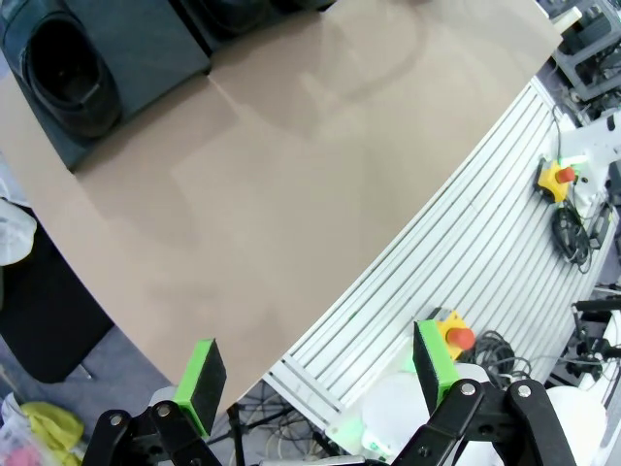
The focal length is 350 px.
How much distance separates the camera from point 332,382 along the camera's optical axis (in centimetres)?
58.5

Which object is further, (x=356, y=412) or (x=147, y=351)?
(x=356, y=412)

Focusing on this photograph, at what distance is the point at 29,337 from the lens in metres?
0.731

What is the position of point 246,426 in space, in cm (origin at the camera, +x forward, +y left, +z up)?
(106.1, 23.0, -63.3)

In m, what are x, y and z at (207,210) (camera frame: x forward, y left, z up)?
(0.423, 0.134, 0.037)

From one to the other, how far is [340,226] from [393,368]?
0.315m

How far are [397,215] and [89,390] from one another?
1366 mm

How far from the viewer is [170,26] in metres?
0.348

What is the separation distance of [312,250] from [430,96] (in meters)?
0.328

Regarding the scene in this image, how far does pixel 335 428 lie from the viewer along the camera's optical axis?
1.854ft

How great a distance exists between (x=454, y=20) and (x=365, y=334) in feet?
2.104

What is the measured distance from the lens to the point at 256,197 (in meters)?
0.441

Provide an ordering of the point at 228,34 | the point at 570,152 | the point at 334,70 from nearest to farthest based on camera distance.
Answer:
1. the point at 228,34
2. the point at 334,70
3. the point at 570,152

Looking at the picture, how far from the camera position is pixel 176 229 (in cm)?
41.1

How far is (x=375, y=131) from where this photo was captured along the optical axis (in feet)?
1.624

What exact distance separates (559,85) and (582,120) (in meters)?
0.325

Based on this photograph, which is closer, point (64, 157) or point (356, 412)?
point (64, 157)

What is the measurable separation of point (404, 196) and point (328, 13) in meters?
0.329

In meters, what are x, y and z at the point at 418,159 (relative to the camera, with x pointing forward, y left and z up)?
(0.510, -0.158, 0.121)

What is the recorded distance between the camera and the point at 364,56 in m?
0.505

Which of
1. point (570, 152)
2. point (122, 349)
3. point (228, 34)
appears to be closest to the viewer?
point (228, 34)

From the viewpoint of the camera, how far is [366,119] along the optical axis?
49.4 cm
